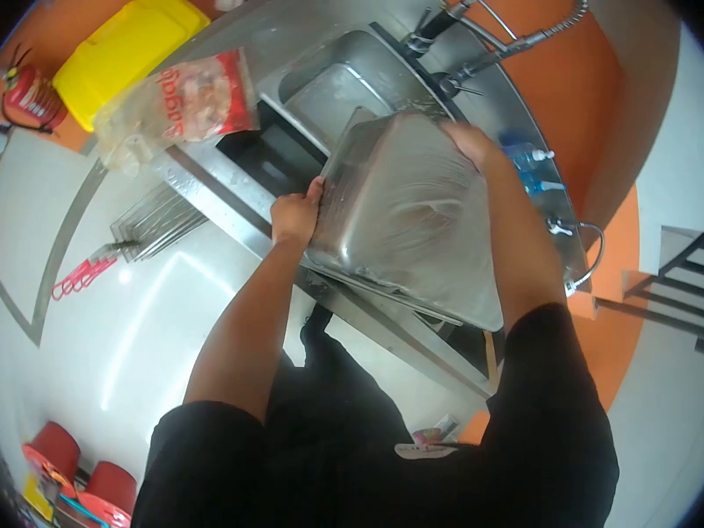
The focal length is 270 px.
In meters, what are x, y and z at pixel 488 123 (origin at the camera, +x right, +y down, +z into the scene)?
(0.382, -0.394, 0.609)

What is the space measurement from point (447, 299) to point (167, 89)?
0.618 meters

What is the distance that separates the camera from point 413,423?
1891 mm

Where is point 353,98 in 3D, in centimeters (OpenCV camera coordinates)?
(0.5, -42.5, 59.9)

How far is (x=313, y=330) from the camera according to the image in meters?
1.178

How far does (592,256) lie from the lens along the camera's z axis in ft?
2.430

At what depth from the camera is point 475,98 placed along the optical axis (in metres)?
0.580

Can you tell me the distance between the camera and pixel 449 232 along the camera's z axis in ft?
1.375

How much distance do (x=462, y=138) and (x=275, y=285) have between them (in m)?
0.362

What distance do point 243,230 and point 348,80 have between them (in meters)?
0.487

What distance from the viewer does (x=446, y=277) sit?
439 millimetres

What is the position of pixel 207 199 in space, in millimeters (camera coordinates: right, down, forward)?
(-242, -109, 397)

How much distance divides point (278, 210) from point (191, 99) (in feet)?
0.882

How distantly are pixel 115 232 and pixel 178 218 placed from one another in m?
0.266

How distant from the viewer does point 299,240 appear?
0.406m

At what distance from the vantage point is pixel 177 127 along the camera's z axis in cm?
32.9

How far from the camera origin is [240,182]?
16.90 inches
